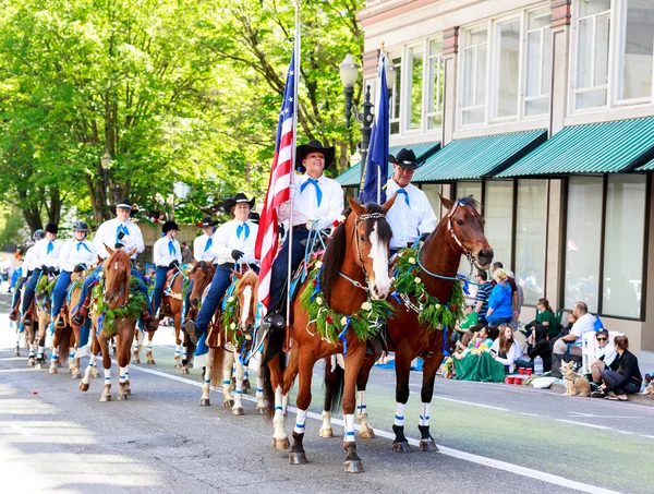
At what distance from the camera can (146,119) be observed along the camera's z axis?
139ft

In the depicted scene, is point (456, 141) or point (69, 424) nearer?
point (69, 424)

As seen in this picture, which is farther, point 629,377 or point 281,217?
point 629,377

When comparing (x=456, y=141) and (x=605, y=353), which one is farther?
(x=456, y=141)

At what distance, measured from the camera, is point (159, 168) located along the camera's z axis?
140 feet

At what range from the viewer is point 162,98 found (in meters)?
43.2

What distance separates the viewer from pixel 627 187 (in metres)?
24.9

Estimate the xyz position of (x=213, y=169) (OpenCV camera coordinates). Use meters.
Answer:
(-4.65, -3.16, 43.66)

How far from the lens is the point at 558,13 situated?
27359 mm

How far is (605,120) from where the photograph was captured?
25.7m

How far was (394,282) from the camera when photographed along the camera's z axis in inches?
427

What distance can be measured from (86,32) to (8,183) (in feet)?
39.4

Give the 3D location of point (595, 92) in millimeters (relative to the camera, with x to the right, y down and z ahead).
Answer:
(6645, -3828, 26469)

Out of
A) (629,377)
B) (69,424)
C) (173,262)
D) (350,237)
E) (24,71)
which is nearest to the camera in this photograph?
(350,237)

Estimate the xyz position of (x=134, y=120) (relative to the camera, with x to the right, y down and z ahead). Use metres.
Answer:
(-7.97, -5.24, 44.31)

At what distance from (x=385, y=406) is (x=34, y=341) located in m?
9.09

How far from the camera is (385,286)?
9.41 m

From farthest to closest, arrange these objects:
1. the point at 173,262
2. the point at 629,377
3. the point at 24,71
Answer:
the point at 24,71
the point at 173,262
the point at 629,377

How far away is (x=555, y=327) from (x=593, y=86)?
23.3ft

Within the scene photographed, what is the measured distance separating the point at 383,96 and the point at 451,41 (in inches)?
807

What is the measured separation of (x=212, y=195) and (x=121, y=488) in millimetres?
39808

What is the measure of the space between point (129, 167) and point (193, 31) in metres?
6.38

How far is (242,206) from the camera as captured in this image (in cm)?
1470
